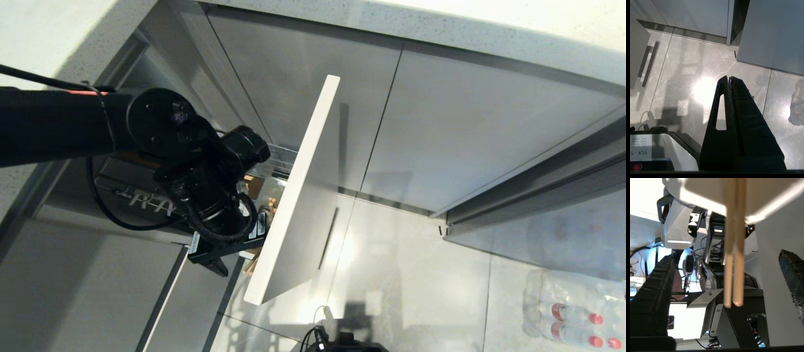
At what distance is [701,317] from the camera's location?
0.421 metres

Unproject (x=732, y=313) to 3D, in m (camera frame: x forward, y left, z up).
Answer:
(0.399, -0.039, -0.124)

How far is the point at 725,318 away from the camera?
1.343 ft

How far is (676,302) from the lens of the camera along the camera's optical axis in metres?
0.391

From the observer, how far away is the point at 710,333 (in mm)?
481

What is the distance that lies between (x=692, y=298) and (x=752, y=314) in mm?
164

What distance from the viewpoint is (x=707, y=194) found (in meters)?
0.104

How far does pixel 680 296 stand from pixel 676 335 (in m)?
0.127

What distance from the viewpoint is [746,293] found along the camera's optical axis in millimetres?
469

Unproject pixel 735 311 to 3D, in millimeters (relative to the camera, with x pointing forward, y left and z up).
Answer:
(405, -47, -121)

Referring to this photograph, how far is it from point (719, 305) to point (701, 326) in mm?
86

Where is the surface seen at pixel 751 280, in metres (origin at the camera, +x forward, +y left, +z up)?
(0.569, -0.125, -0.055)

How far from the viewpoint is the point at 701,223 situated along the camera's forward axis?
76.7cm

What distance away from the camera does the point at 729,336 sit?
38.2cm

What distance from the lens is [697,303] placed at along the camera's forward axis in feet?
1.326

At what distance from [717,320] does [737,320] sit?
8.2 cm
